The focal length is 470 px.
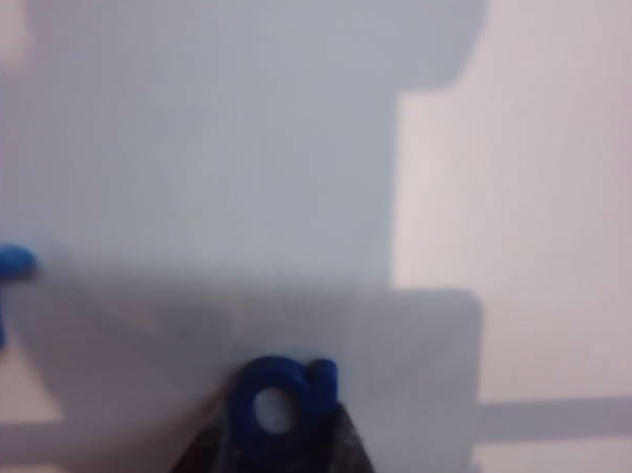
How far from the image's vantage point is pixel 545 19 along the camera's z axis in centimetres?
8.7

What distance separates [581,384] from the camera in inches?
4.23

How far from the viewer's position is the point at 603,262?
3.95 inches

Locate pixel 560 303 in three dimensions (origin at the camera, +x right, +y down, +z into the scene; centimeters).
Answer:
(5.3, 1.4, 10.2)

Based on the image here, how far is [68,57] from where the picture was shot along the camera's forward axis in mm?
84

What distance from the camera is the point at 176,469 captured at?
0.079 meters

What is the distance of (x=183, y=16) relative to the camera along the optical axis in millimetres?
84

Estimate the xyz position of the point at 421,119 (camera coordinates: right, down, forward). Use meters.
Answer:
(0.020, -0.023, 0.091)

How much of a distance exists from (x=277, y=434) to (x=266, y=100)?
0.218ft

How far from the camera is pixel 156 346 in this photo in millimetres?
98

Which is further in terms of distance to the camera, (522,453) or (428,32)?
(522,453)

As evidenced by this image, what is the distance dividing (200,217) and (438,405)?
67 mm

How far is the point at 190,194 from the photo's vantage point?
0.091 meters

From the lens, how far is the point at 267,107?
88 mm

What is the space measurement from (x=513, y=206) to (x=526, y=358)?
35mm

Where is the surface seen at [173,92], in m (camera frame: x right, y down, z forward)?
(-0.026, -0.026, 0.087)

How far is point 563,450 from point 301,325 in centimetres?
7.1

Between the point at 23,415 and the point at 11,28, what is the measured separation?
7.6 cm

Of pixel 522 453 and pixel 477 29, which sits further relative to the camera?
pixel 522 453
